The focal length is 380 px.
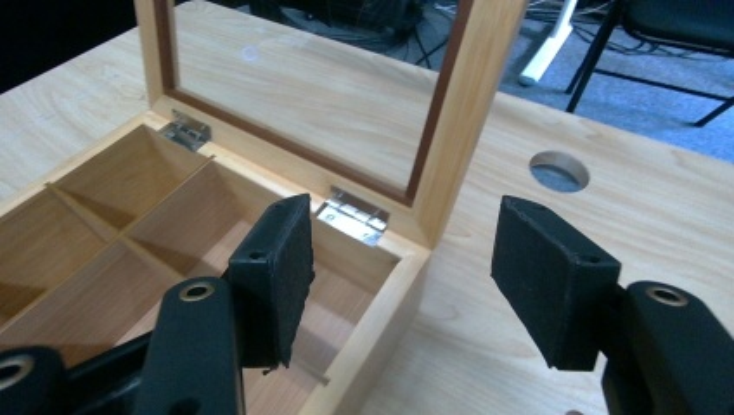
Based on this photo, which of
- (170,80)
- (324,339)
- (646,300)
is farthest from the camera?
(170,80)

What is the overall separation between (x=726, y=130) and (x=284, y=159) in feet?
5.279

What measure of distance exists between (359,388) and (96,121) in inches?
14.90

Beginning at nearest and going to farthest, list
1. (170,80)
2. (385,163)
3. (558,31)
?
(385,163) → (170,80) → (558,31)

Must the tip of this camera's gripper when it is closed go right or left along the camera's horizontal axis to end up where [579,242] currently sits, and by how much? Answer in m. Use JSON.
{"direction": "right", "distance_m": 0.034}

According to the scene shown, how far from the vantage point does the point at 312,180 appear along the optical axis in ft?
0.709

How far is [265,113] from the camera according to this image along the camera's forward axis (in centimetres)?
23.5

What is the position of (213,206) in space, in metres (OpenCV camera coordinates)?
(-0.103, 0.000, 0.254)

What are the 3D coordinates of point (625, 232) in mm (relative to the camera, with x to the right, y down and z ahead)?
(197, 19, 283)

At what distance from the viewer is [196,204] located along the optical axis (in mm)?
240

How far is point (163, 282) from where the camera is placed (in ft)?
0.801

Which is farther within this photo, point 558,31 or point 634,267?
point 558,31

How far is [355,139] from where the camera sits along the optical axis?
212 mm

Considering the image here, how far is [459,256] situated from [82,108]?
1.347ft

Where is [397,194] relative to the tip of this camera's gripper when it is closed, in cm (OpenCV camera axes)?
(0.7, -1.3, 8.2)

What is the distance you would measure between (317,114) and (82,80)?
14.56 inches

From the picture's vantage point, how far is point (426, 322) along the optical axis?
0.803 feet

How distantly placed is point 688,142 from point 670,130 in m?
0.064

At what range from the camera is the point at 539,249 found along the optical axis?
0.267 ft

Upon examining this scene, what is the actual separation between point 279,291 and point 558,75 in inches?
64.86

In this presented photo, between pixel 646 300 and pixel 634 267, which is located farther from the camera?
pixel 634 267

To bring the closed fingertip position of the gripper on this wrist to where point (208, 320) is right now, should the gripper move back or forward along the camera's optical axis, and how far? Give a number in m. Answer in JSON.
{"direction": "back", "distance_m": 0.053}

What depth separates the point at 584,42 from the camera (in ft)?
5.200

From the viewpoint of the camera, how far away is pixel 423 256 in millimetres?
191

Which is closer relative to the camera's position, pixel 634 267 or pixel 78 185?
pixel 78 185

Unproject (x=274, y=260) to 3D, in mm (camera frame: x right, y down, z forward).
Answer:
(-18, 10, 72)

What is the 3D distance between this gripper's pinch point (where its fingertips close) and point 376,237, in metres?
0.088
